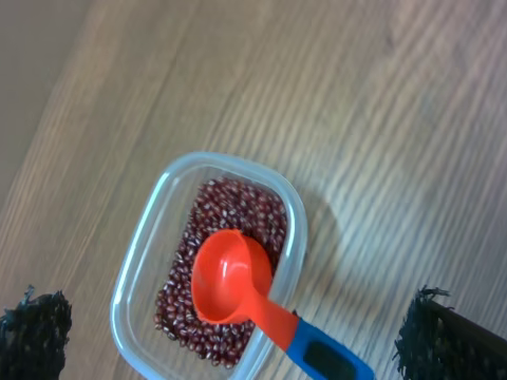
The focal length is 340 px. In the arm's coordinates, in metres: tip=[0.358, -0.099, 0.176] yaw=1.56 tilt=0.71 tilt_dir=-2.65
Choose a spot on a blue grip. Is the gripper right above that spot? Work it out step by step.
Blue grip: pixel (320, 355)
Spot straight below the gripper: (333, 274)
Error right in the picture ≈ 0.006 m, after correcting for the viewing angle (in raw pixels, the point is left of the landing spot)
Error up in the picture ≈ -0.032 m
Picture right, in the arm's axes = (cos(yaw), sin(yaw)) = (cos(1.56), sin(1.56)) = (0.011, 1.000)
Picture up, in the arm's axes = (-sin(yaw), cos(yaw)) = (-1.000, 0.011)
Move = error right × picture right + error up × picture up = 0.006 × (0.011, 1.000) + (-0.032) × (-1.000, 0.011) = (0.032, 0.006) m
Target = tip + move = (0.358, -0.099) + (0.032, 0.006) = (0.390, -0.093) m
Length of the move = √(0.032² + 0.006²) = 0.033 m
Lined up (within 0.02 m)? 0.033 ≥ 0.02, so no
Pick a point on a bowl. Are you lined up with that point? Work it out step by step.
Bowl: pixel (163, 360)
Spot straight below the gripper: (333, 274)
Error right in the picture ≈ -0.109 m
Error up in the picture ≈ -0.058 m
Picture right, in the arm's axes = (cos(yaw), sin(yaw)) = (cos(1.56), sin(1.56)) = (0.011, 1.000)
Picture up, in the arm's axes = (-sin(yaw), cos(yaw)) = (-1.000, 0.011)
Move = error right × picture right + error up × picture up = -0.109 × (0.011, 1.000) + (-0.058) × (-1.000, 0.011) = (0.057, -0.110) m
Target = tip + move = (0.358, -0.099) + (0.057, -0.110) = (0.415, -0.209) m
Length of the move = √(0.057² + (-0.110)²) = 0.124 m
Lined up (within 0.02 m)? 0.124 ≥ 0.02, so no
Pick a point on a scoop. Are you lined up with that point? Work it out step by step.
Scoop: pixel (230, 284)
Spot straight below the gripper: (333, 274)
Error right in the picture ≈ -0.070 m
Error up in the picture ≈ -0.007 m
Picture right, in the arm's axes = (cos(yaw), sin(yaw)) = (cos(1.56), sin(1.56)) = (0.011, 1.000)
Picture up, in the arm's axes = (-sin(yaw), cos(yaw)) = (-1.000, 0.011)
Move = error right × picture right + error up × picture up = -0.070 × (0.011, 1.000) + (-0.007) × (-1.000, 0.011) = (0.006, -0.070) m
Target = tip + move = (0.358, -0.099) + (0.006, -0.070) = (0.364, -0.169) m
Length of the move = √(0.006² + (-0.070)²) = 0.070 m
Lined up (within 0.02 m)? 0.070 ≥ 0.02, so no
